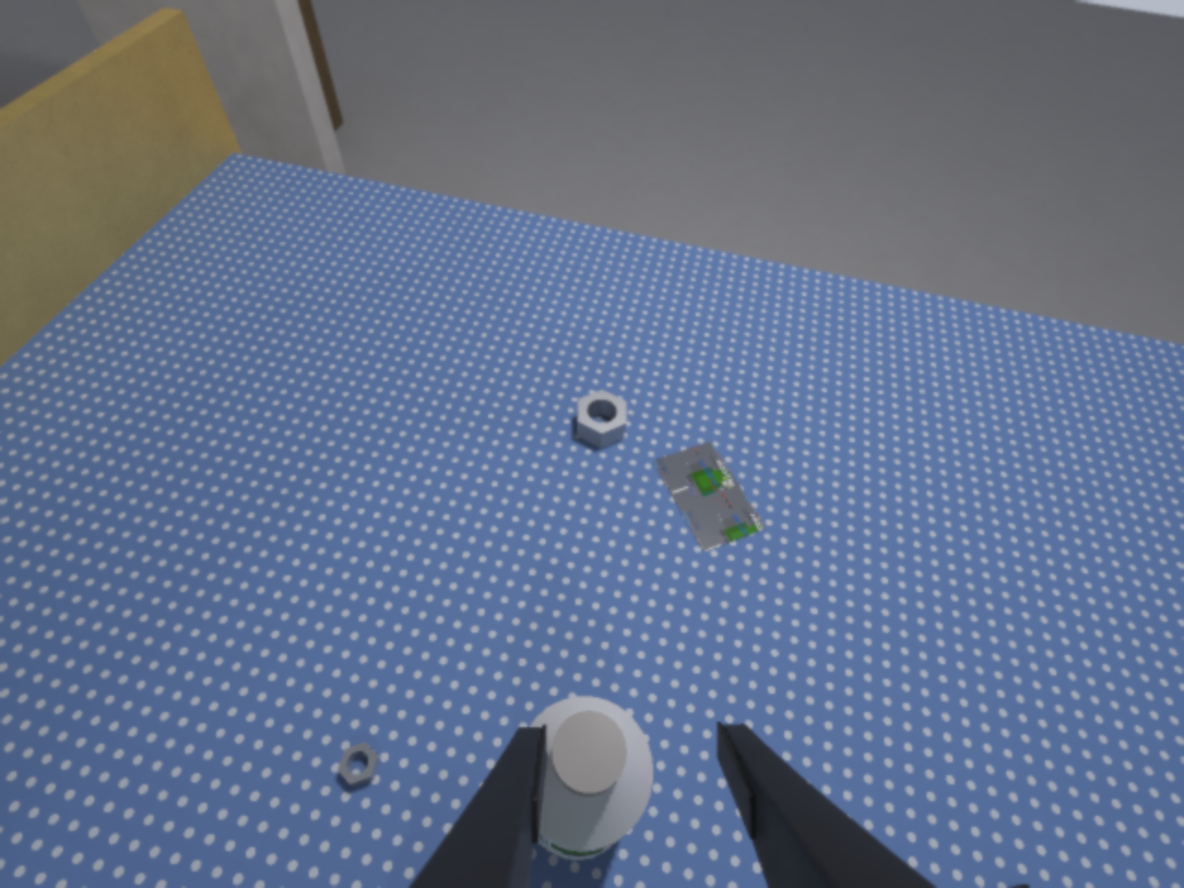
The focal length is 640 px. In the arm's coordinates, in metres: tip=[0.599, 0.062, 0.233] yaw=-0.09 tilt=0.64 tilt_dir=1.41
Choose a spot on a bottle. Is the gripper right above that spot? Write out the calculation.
Bottle: pixel (589, 774)
Spot straight below the gripper: (594, 812)
Error right in the image ≈ -0.003 m
Error up in the image ≈ 0.011 m
Image right, in the arm's axes = (cos(yaw), sin(yaw)) = (cos(-0.09), sin(-0.09)) = (0.996, -0.090)
Image up, in the arm's axes = (-sin(yaw), cos(yaw)) = (0.090, 0.996)
Move = error right × image right + error up × image up = -0.003 × (0.996, -0.090) + 0.011 × (0.090, 0.996) = (-0.002, 0.011) m
Target = tip + move = (0.599, 0.062) + (-0.002, 0.011) = (0.597, 0.073) m
Distance to move = √((-0.002)² + 0.011²) = 0.011 m
Lined up (within 0.02 m)? 0.011 < 0.02, so yes
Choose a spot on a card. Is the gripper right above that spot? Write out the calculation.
Card: pixel (709, 496)
Spot straight below the gripper: (594, 812)
Error right in the image ≈ 0.099 m
Error up in the image ≈ 0.222 m
Image right, in the arm's axes = (cos(yaw), sin(yaw)) = (cos(-0.09), sin(-0.09)) = (0.996, -0.090)
Image up, in the arm's axes = (-sin(yaw), cos(yaw)) = (0.090, 0.996)
Move = error right × image right + error up × image up = 0.099 × (0.996, -0.090) + 0.222 × (0.090, 0.996) = (0.119, 0.212) m
Target = tip + move = (0.599, 0.062) + (0.119, 0.212) = (0.718, 0.274) m
Distance to move = √(0.119² + 0.212²) = 0.243 m
Lined up (within 0.02 m)? 0.243 ≥ 0.02, so no
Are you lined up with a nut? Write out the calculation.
Nut: pixel (348, 761)
Spot straight below the gripper: (594, 812)
Error right in the image ≈ -0.134 m
Error up in the image ≈ 0.037 m
Image right, in the arm's axes = (cos(yaw), sin(yaw)) = (cos(-0.09), sin(-0.09)) = (0.996, -0.090)
Image up, in the arm's axes = (-sin(yaw), cos(yaw)) = (0.090, 0.996)
Move = error right × image right + error up × image up = -0.134 × (0.996, -0.090) + 0.037 × (0.090, 0.996) = (-0.130, 0.049) m
Target = tip + move = (0.599, 0.062) + (-0.130, 0.049) = (0.469, 0.111) m
Distance to move = √((-0.130)² + 0.049²) = 0.139 m
Lined up (within 0.02 m)? 0.139 ≥ 0.02, so no
